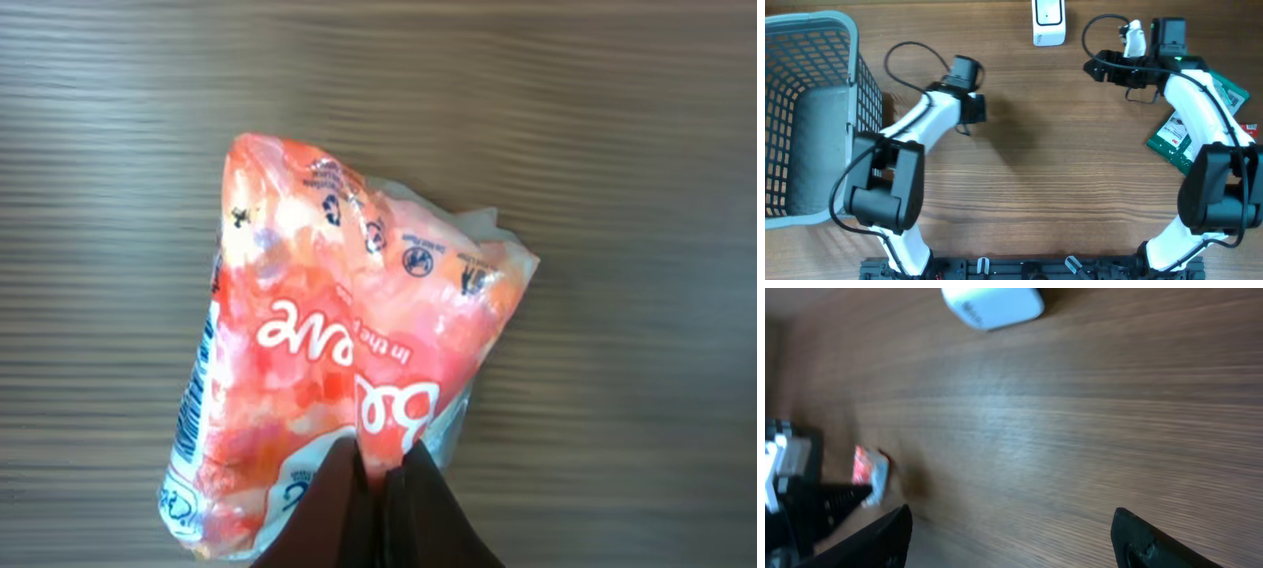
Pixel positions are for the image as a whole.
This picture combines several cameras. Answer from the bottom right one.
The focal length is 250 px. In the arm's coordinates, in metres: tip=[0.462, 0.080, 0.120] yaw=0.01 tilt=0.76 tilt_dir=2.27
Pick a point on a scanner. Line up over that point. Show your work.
Scanner: at (993, 306)
Going straight down, the gripper lands at: (1094, 488)
Error right in the image ~ -0.079 m
Error up in the image ~ 0.167 m
Image right, in the arm's axes = (cos(yaw), sin(yaw)) = (cos(0.01), sin(0.01)) = (1.000, 0.010)
Image up, in the arm's axes = (-sin(yaw), cos(yaw)) = (-0.010, 1.000)
Move = error right * image right + error up * image up = -0.079 * (1.000, 0.010) + 0.167 * (-0.010, 1.000) = (-0.081, 0.166) m
Goal = tip + move = (0.462, 0.080) + (-0.081, 0.166) = (0.381, 0.246) m
Distance to move = sqrt((-0.081)**2 + 0.166**2) = 0.185 m
Lined up to begin with (within 0.02 m)? 0.185 >= 0.02, so no
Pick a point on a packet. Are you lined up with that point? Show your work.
Packet: at (869, 475)
Going straight down, the gripper lands at: (1094, 488)
Error right in the image ~ -0.304 m
Error up in the image ~ 0.000 m
Image right, in the arm's axes = (cos(yaw), sin(yaw)) = (cos(0.01), sin(0.01)) = (1.000, 0.010)
Image up, in the arm's axes = (-sin(yaw), cos(yaw)) = (-0.010, 1.000)
Move = error right * image right + error up * image up = -0.304 * (1.000, 0.010) + 0.000 * (-0.010, 1.000) = (-0.304, -0.003) m
Goal = tip + move = (0.462, 0.080) + (-0.304, -0.003) = (0.158, 0.077) m
Distance to move = sqrt((-0.304)**2 + (-0.003)**2) = 0.304 m
Lined up (within 0.02 m)? 0.304 >= 0.02, so no
